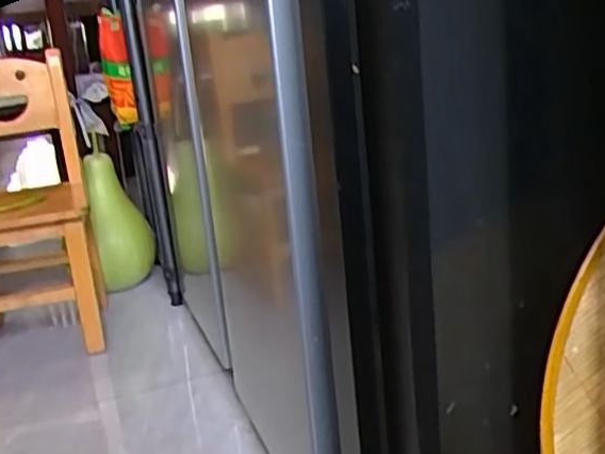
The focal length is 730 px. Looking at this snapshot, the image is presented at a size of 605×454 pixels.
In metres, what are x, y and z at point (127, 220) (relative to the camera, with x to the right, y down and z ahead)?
(-0.391, -0.015, 1.619)

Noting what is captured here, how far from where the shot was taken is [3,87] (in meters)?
1.384

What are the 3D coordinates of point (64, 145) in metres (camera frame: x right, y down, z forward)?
(-0.481, -0.164, 1.461)

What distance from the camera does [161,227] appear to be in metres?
1.574

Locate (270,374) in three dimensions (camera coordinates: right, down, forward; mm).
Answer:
(-75, 338, 1667)

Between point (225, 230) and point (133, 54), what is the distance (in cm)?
44.0

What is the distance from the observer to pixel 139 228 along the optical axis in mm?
1637

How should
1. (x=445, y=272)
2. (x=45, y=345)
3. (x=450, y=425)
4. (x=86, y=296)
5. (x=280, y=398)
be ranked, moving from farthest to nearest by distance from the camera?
(x=280, y=398), (x=45, y=345), (x=86, y=296), (x=450, y=425), (x=445, y=272)

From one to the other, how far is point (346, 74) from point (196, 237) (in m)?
1.102

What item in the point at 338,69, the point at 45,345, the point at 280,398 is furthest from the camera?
the point at 280,398

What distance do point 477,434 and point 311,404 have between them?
164 mm

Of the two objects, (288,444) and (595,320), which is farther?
(288,444)

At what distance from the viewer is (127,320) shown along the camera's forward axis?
1.599m

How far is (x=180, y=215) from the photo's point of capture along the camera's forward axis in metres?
1.599

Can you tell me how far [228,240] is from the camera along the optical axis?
1.635 metres

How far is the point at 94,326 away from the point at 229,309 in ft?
1.334

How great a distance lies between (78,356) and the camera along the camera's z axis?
1370 millimetres

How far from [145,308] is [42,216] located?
419 millimetres

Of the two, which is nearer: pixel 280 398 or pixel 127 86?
pixel 127 86

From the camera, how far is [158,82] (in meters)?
1.349

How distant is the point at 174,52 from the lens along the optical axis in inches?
50.39

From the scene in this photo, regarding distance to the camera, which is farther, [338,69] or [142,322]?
[142,322]

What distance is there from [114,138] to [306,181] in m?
1.271
